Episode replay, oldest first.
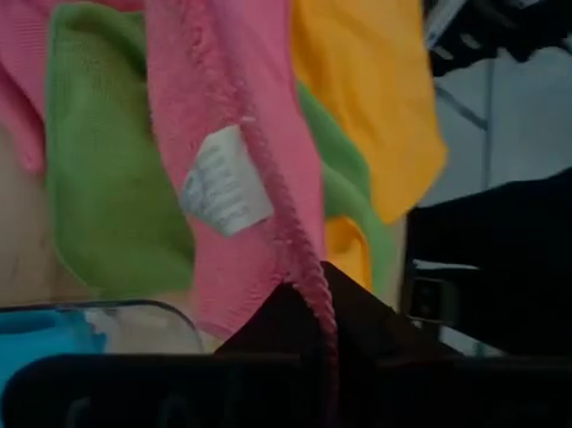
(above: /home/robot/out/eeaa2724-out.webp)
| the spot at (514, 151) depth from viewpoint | 262 cm |
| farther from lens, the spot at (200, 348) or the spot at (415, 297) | the spot at (415, 297) |
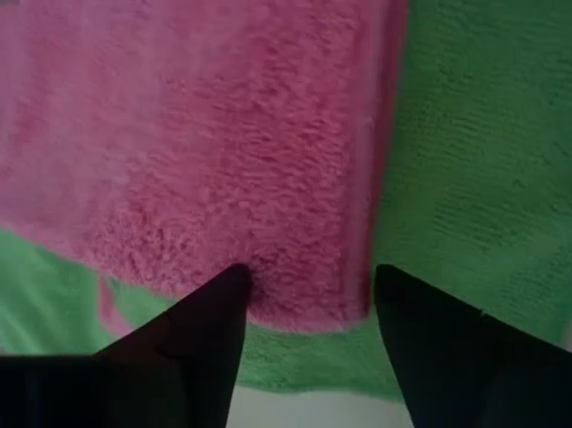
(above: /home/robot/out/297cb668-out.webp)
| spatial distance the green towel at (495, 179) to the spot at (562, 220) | 2 cm |
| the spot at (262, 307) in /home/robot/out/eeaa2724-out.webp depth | 8 cm |
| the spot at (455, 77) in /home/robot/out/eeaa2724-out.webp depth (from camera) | 221 cm |
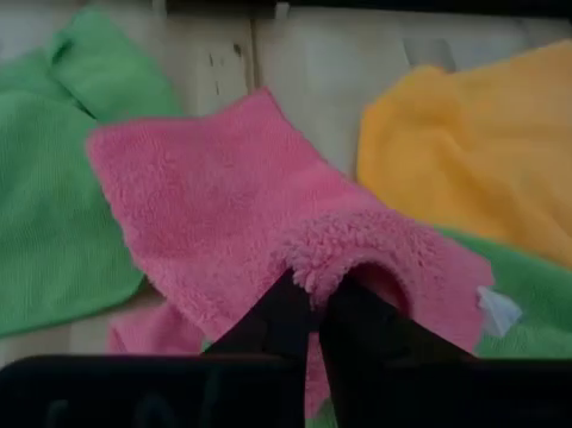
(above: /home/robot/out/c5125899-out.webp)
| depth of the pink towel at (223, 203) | 24 cm |
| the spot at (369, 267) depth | 10 cm |
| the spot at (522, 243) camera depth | 26 cm |
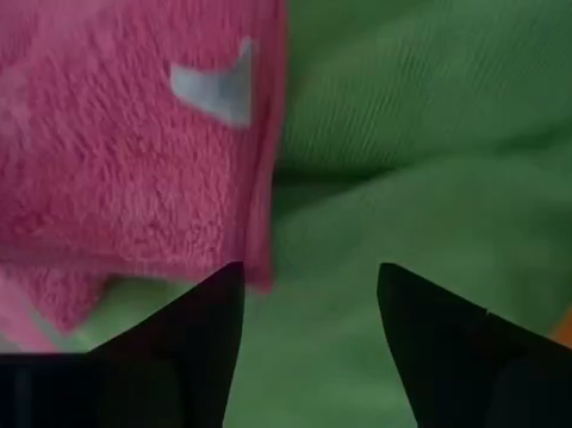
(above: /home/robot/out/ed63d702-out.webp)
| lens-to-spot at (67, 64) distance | 14 cm |
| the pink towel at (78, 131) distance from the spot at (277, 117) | 8 cm |
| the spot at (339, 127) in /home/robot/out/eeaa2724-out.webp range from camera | 35 cm |
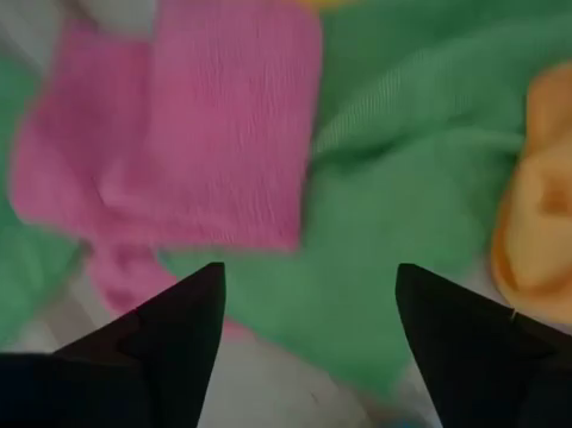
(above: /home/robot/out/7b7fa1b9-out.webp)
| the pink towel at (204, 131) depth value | 21 cm |
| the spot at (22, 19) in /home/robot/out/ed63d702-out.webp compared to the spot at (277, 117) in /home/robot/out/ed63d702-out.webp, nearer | the spot at (277, 117) in /home/robot/out/ed63d702-out.webp |
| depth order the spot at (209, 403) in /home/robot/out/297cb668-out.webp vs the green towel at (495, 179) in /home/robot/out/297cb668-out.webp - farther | the green towel at (495, 179) in /home/robot/out/297cb668-out.webp |
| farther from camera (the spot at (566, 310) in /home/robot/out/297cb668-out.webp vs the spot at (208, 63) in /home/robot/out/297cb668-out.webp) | the spot at (208, 63) in /home/robot/out/297cb668-out.webp |
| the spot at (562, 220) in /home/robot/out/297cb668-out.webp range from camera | 10 cm |
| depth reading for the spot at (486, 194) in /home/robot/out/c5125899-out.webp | 27 cm |
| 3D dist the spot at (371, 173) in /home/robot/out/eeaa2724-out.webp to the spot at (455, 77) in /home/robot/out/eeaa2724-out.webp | 214 cm |
